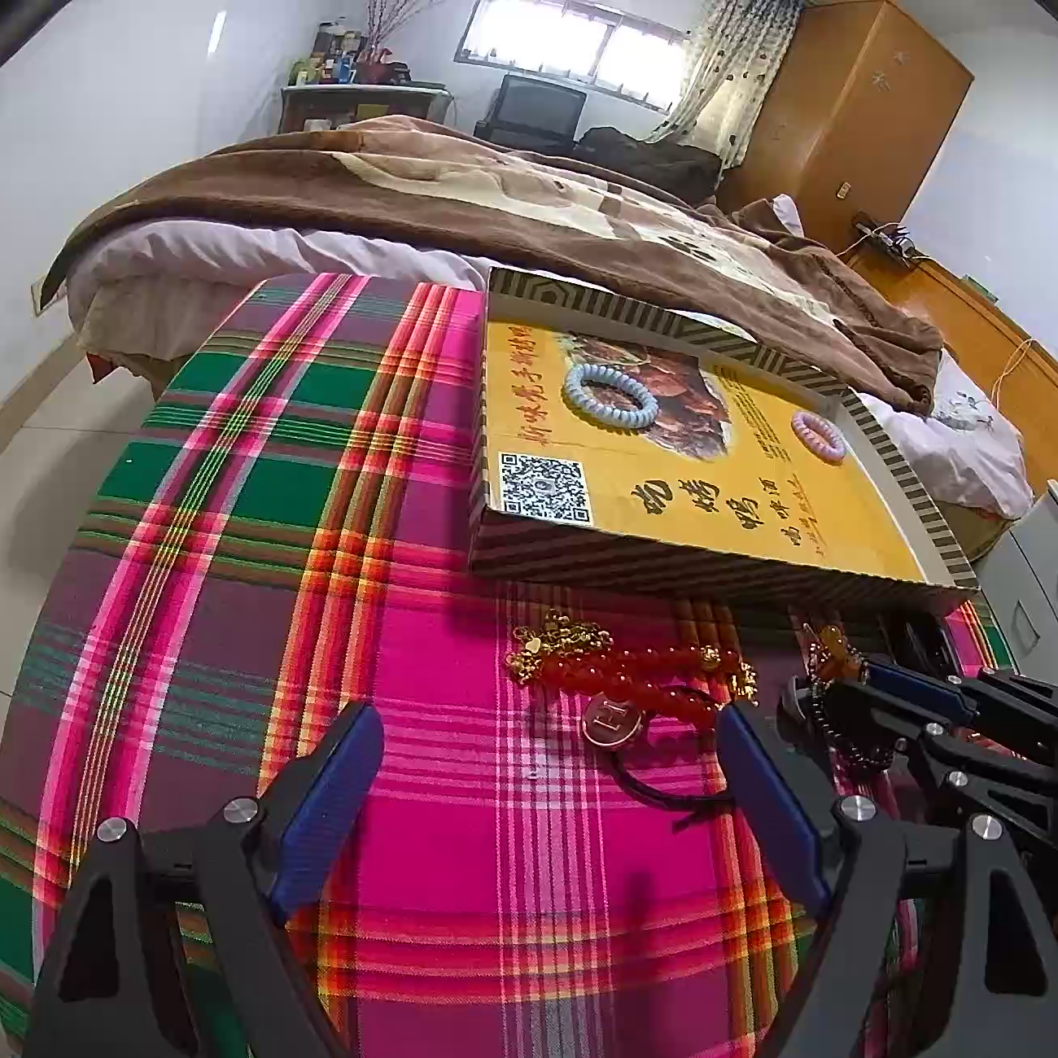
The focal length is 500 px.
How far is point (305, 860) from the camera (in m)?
0.069
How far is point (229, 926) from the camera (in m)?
0.043
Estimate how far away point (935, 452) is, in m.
0.691
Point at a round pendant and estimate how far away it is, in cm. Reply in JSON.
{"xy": [609, 725], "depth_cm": 15.4}
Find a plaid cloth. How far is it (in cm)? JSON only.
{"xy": [266, 563], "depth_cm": 15.6}
